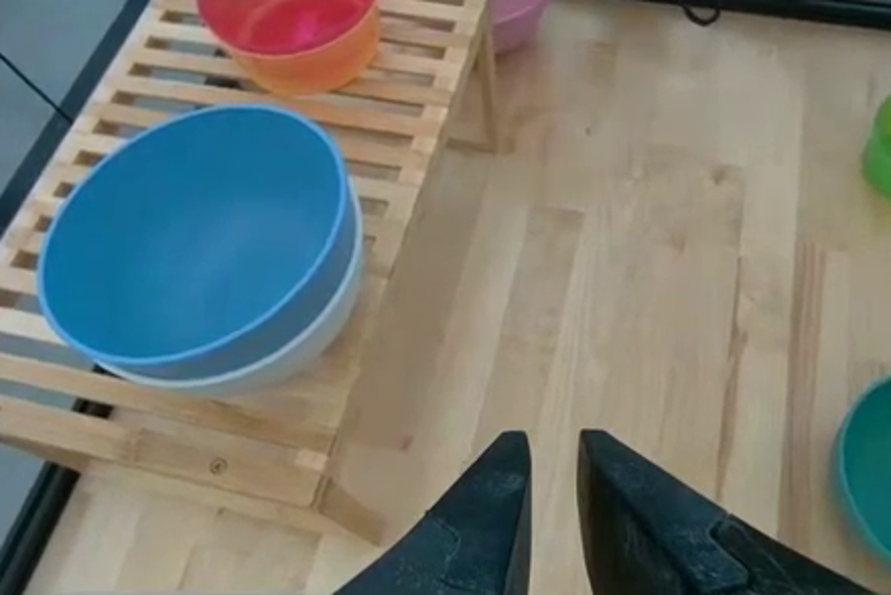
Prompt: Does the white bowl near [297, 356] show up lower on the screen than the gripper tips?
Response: No.

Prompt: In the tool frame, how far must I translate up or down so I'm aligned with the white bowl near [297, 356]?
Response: Shift 0.054 m down.

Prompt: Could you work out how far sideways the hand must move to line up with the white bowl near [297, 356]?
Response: About 0.105 m left, I think.

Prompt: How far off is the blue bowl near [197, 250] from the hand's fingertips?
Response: 0.313 m in a straight line.

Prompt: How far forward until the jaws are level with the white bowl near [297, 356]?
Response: About 0.190 m along the axis.

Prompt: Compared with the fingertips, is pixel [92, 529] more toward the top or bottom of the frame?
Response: Pixel [92, 529] is nearer the bottom of the frame than the fingertips.

